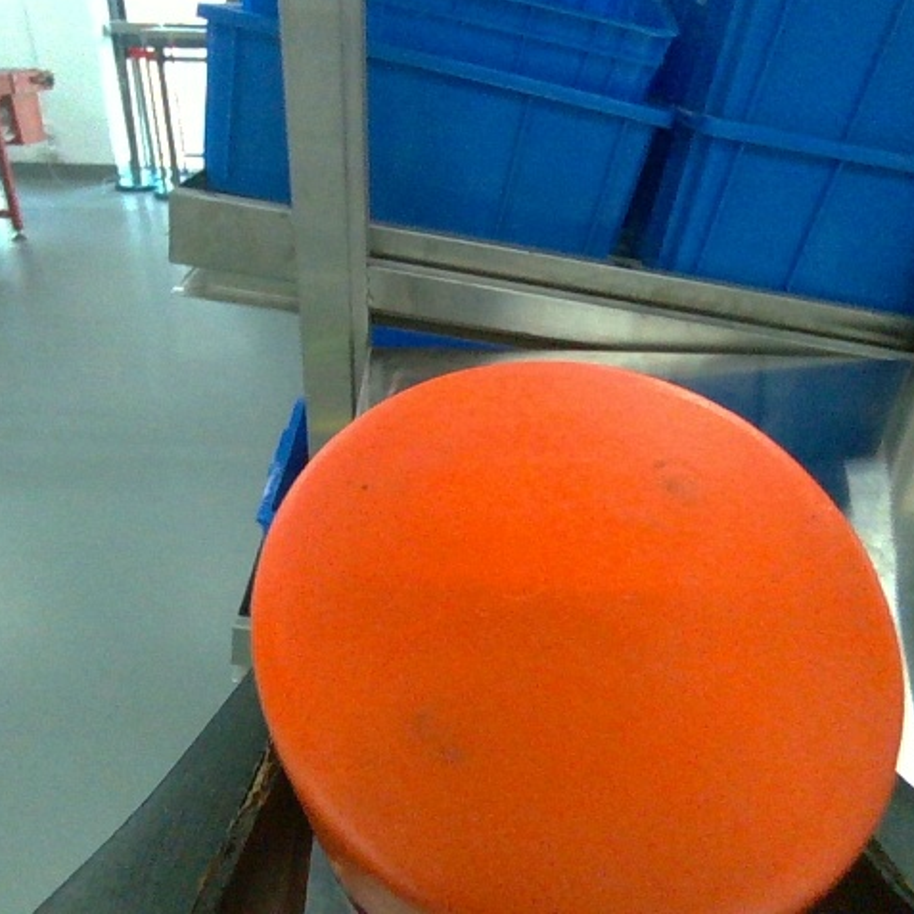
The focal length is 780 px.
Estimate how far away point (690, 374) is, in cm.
70.6
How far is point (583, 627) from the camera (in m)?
0.062
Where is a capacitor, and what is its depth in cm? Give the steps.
Location: (575, 648)
Opposite edges: (251, 637), (897, 637)
Apparent span = 897 - 251 = 646 px
Real span: about 5.4 cm
Distance from the camera = focal length * real span / apparent span = 780 * 5.4 / 646 = 6.5 cm
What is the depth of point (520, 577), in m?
0.063
